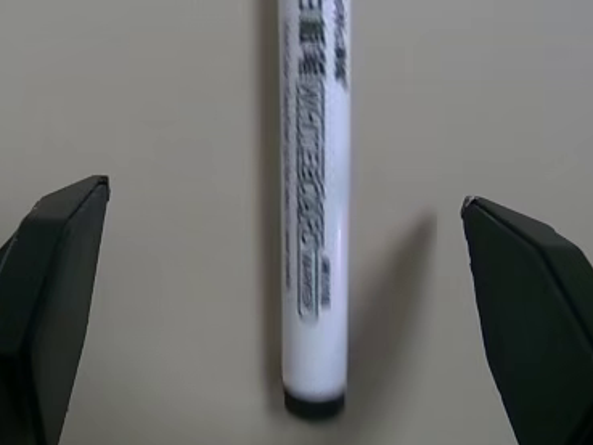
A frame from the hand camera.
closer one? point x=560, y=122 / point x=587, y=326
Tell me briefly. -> I'd say point x=587, y=326.
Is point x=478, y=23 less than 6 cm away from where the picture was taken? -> no
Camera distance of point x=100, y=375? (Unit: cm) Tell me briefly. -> The camera is 16.0 cm from point x=100, y=375.
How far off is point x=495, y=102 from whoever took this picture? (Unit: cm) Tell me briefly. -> Estimated at 14.8 cm.
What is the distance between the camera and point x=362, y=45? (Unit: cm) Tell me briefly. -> Roughly 14.1 cm.
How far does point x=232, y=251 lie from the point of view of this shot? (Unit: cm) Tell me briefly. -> It's roughly 15.3 cm from the lens.
